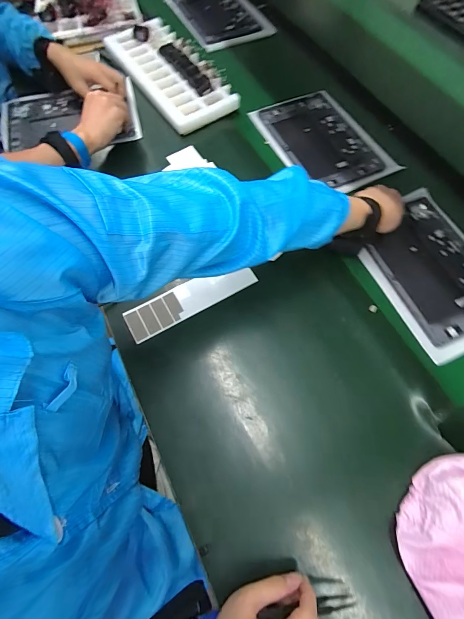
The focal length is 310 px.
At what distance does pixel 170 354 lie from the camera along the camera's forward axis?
1.533 feet

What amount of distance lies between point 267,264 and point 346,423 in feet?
0.883

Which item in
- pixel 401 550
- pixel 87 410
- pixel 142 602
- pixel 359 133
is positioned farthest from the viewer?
pixel 359 133

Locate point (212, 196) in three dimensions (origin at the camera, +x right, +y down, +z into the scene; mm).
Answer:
(-21, -122, 330)

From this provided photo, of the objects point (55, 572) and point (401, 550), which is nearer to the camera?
point (55, 572)

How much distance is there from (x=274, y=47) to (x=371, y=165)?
0.460 meters

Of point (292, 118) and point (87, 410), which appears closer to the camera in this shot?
point (87, 410)

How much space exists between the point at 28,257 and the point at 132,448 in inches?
12.84

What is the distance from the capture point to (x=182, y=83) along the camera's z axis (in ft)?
2.209

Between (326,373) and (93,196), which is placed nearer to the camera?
(93,196)

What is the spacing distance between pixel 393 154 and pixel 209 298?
0.501 meters

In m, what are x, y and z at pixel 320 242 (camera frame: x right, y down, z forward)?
(0.124, -0.094, 0.431)

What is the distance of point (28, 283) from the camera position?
0.635 ft

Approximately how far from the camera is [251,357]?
1.523 feet

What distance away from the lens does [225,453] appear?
1.371ft

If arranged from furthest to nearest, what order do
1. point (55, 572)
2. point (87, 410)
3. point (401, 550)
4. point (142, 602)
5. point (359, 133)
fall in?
point (359, 133) > point (142, 602) > point (401, 550) > point (87, 410) > point (55, 572)

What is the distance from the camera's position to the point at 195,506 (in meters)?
0.386

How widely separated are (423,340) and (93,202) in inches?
19.21

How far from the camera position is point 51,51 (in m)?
0.625

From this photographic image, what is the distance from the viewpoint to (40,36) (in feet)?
2.214

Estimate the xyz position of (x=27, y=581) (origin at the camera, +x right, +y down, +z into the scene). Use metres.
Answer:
(-0.139, 0.184, 0.209)

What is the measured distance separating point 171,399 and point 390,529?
32.2 cm

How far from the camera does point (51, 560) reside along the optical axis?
22.8 centimetres
